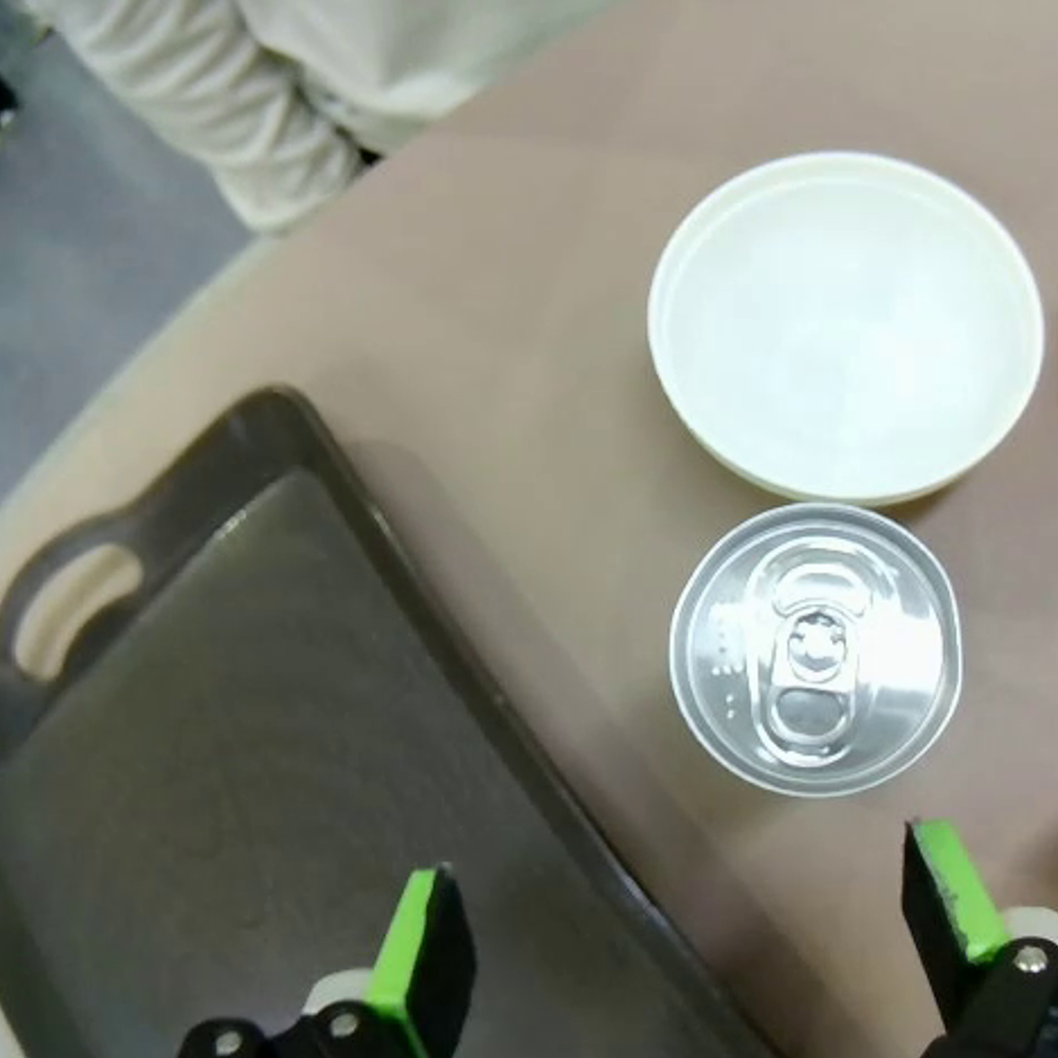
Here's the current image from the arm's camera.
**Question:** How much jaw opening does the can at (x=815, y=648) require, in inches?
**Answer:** 1.9 in

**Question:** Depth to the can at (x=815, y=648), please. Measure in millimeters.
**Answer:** 133 mm

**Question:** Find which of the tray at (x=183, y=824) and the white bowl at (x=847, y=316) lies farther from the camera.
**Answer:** the tray

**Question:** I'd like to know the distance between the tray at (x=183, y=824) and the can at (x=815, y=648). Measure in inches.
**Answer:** 10.0 in

